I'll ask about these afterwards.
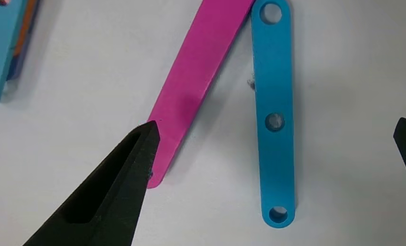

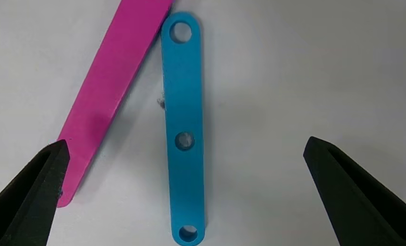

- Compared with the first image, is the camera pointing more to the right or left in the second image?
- Right
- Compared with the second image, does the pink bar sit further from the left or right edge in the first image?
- Left
